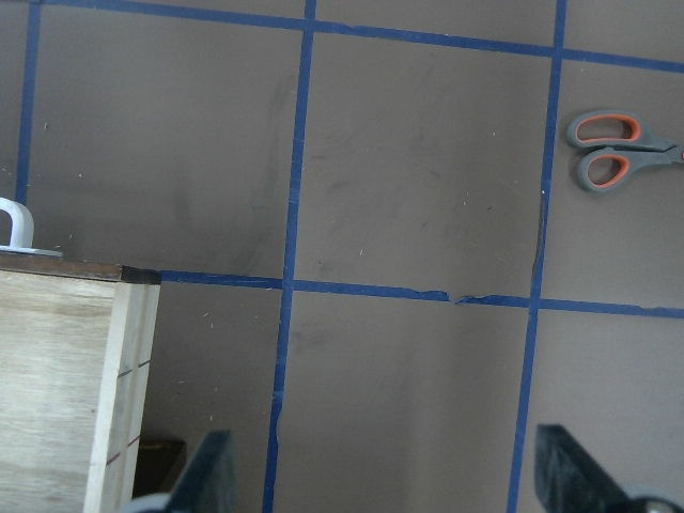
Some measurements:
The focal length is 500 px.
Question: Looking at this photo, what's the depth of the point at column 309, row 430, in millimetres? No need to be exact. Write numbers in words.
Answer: four hundred seventy-one millimetres

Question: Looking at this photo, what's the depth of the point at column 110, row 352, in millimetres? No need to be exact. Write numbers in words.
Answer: two hundred ninety-seven millimetres

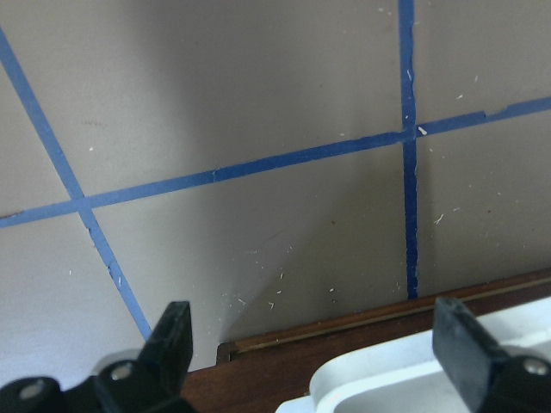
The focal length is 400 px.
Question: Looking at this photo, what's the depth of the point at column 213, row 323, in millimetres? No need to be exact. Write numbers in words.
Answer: three hundred fifty-six millimetres

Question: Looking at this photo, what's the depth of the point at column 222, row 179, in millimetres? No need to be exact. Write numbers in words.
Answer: two hundred eighty-nine millimetres

